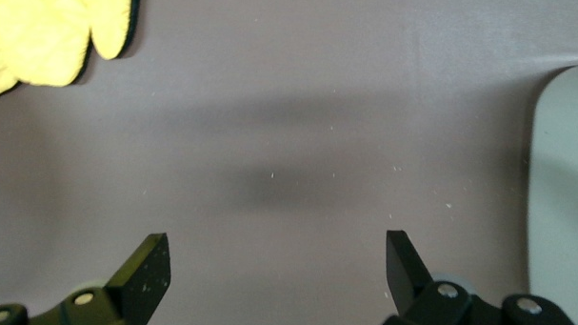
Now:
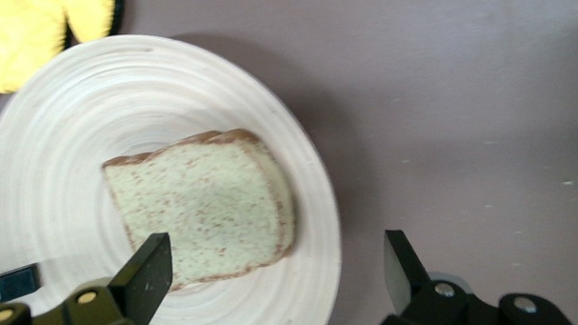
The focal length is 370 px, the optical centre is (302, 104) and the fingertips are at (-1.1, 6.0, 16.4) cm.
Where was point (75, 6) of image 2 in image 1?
[98, 24]
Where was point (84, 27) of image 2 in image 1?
[103, 42]
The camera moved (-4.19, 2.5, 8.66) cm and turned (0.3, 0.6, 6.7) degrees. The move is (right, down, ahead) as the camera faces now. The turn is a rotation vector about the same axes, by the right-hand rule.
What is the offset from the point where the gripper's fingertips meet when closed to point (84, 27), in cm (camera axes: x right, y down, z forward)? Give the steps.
Same point in image 1: (103, 42)
Lens distortion: small
With the camera's turn undone = (103, 42) rotated by (-0.3, -0.6, -6.7) degrees = (92, 68)
Shift in y = 68 - 27 = 41 px
Pixels from centre = 68 - 104 = -36 px
Depth = (focal length * move down - pixels from centre * move ahead) / shift = (370 * 2.5 - (-36) * 8.66) / 41 = (925 - (-311.76)) / 41 = 1236.76 / 41 = 30.2 cm
Right of the camera ≈ -18.0 cm
Down from the camera ≈ -6.4 cm
From the fingertips = (right, down, depth) - fingertips = (-18.0, -6.4, 30.2) - (-1.1, 6.0, 16.4) = (-16.9, -12.4, 13.8) cm
If I closed now, would that point be between the fingertips? no
